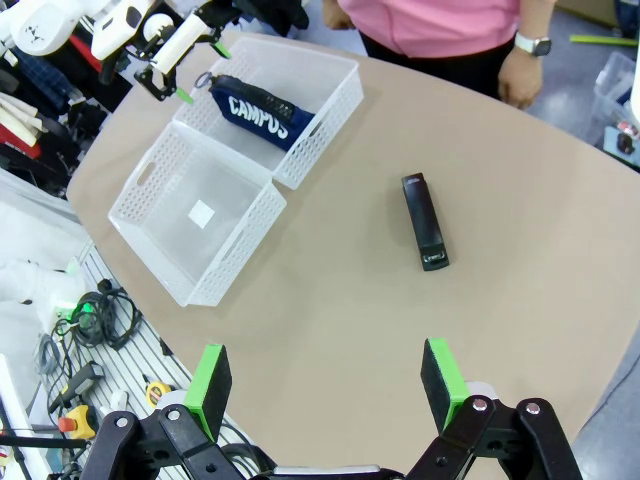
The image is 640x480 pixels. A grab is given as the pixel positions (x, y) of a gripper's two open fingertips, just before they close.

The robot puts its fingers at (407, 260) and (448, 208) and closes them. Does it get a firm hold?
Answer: Yes

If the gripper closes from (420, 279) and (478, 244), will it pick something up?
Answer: No

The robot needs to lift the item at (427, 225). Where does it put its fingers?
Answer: [[406, 229], [444, 218]]

